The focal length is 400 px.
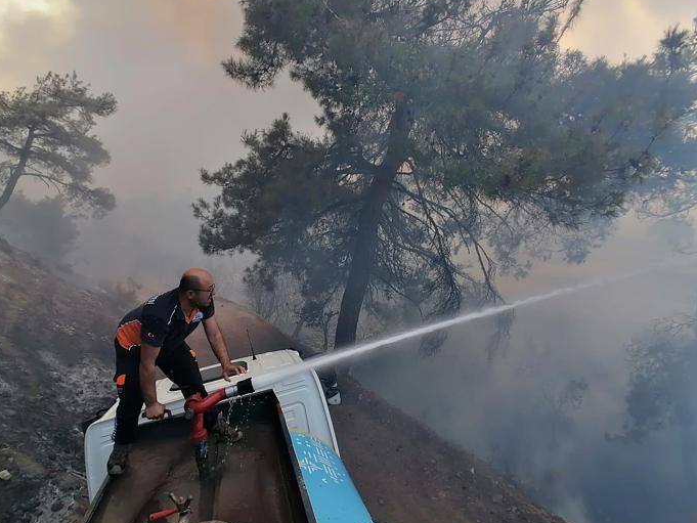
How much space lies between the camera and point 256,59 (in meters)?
7.87

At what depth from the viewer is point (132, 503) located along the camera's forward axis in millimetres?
2893

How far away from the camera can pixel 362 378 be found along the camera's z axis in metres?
14.4

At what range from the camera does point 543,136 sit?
6.88 meters

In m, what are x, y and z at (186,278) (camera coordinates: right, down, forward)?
(-1.43, 0.15, 3.47)

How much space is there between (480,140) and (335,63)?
2966 mm

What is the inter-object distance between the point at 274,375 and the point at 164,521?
2542mm

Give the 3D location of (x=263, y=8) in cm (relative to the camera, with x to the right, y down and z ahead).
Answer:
(-154, -457, 701)

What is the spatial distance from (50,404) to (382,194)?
761 cm

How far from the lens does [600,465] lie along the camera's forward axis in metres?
10.5

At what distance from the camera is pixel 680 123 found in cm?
1152

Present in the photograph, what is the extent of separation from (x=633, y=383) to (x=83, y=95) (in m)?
23.0

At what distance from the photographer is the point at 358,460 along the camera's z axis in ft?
24.5

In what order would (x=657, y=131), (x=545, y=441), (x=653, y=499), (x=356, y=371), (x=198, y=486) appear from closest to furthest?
(x=198, y=486)
(x=657, y=131)
(x=653, y=499)
(x=545, y=441)
(x=356, y=371)

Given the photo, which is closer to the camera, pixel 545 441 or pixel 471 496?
pixel 471 496

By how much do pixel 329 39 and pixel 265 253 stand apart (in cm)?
468

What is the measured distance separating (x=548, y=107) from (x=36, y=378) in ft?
36.4

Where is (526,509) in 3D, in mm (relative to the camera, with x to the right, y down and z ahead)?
(2913, 4055, 6702)

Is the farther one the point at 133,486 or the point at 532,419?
the point at 532,419

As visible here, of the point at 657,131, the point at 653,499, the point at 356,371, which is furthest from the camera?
the point at 356,371

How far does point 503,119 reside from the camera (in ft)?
23.7

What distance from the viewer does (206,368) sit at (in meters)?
5.71
